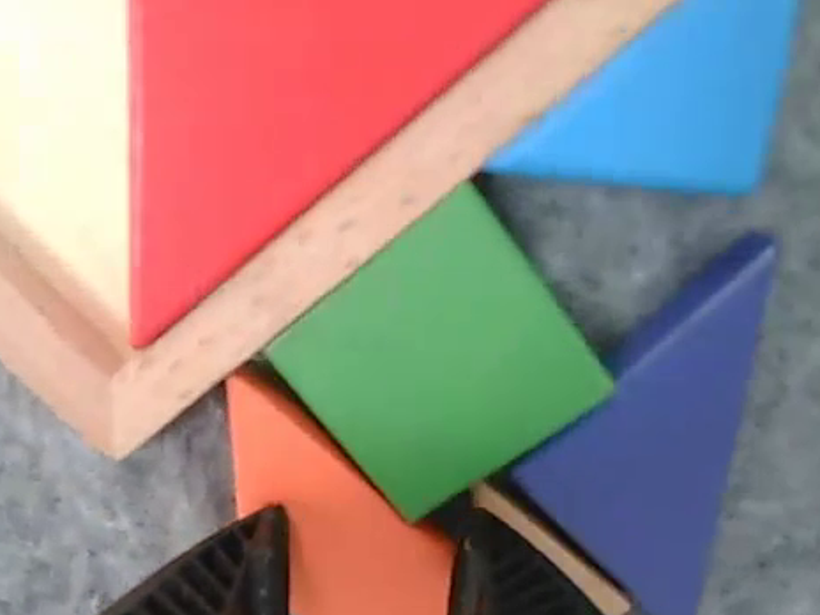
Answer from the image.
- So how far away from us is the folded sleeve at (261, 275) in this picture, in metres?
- not found
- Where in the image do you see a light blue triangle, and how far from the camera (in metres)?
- (667, 99), 0.096 meters
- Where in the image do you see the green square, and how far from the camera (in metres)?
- (439, 356), 0.108 meters
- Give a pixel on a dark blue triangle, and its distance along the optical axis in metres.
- (658, 463), 0.118 meters
